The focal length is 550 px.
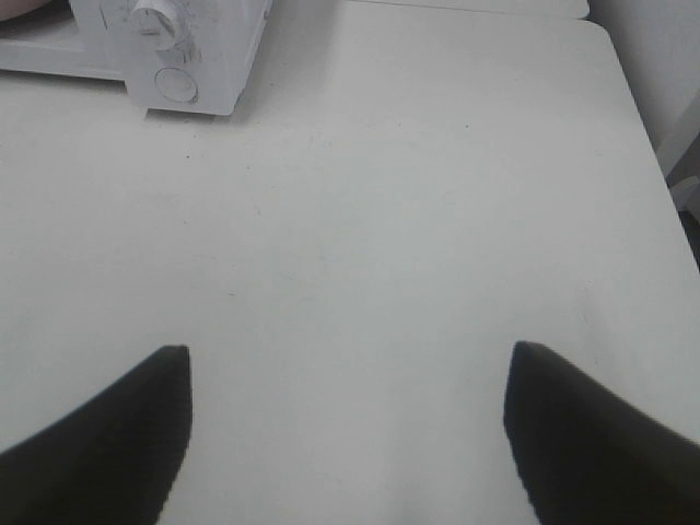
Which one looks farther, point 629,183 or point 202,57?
point 629,183

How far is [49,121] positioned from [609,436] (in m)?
0.55

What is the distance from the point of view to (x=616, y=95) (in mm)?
580

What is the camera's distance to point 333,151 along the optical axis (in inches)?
19.91

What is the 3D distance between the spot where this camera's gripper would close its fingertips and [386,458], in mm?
244

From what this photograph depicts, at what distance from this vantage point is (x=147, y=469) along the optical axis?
0.313 ft

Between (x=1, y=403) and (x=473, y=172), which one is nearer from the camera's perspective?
(x=1, y=403)

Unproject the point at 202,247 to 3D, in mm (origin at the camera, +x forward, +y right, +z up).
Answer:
(434, -116, -5)

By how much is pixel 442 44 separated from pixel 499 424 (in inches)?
17.07

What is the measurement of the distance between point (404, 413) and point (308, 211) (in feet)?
0.61

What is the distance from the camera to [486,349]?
0.39 metres

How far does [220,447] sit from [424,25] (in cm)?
51.4

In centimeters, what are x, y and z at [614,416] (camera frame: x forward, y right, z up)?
(8.7, 4.2, -2.7)

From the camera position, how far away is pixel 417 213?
1.521ft

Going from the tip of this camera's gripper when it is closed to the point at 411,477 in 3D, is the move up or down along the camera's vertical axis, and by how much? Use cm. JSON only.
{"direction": "down", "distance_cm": 11.2}

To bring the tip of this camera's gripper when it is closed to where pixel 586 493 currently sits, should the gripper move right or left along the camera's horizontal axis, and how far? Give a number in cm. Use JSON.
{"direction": "right", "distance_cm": 3.8}

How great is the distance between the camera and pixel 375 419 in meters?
0.35

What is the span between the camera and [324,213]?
45.9 cm

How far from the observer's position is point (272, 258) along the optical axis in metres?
0.43

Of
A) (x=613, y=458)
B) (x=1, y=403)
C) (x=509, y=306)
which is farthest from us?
(x=509, y=306)

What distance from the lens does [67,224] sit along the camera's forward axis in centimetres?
44.1

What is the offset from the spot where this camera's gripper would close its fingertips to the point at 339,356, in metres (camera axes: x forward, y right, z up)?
(0.260, -0.007, -0.048)

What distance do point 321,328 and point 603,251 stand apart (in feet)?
0.79

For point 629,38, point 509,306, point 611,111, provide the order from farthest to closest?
point 629,38, point 611,111, point 509,306

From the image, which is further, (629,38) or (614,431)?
(629,38)

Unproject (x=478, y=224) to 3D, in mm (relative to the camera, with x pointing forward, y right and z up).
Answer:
(460, 108, 14)

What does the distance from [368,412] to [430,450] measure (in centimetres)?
4.5
